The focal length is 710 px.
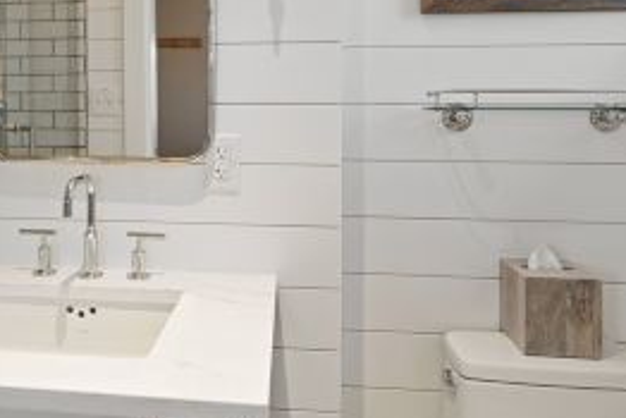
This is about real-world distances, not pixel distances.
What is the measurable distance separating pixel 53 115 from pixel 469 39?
102cm

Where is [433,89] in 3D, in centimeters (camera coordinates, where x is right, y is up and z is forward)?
(28, 30, 175)

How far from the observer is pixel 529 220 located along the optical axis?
5.85 ft

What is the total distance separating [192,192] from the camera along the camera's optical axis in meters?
1.65

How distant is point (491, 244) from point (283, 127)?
22.8 inches

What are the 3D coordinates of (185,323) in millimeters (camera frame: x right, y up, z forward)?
(-243, -209, 1336)

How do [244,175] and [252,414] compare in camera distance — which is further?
[244,175]

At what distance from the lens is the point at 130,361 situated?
1.15 metres

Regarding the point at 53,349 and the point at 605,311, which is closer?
the point at 53,349

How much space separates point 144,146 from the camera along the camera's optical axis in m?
1.63

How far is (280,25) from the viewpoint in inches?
62.8

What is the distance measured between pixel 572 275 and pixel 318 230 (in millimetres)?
546

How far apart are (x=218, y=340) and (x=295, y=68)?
0.66m

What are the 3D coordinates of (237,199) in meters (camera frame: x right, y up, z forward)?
(-0.18, 0.03, 1.65)

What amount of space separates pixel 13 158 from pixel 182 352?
2.55 ft

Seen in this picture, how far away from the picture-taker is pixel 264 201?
1.65 m

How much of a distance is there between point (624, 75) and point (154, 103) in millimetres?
1094

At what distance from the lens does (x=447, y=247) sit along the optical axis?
179 centimetres

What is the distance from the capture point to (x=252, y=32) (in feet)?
5.25

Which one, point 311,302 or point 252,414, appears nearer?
point 252,414

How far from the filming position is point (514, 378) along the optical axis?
162 cm

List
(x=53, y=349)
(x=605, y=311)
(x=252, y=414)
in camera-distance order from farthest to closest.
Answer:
(x=605, y=311), (x=53, y=349), (x=252, y=414)

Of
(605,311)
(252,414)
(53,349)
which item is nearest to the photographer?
(252,414)
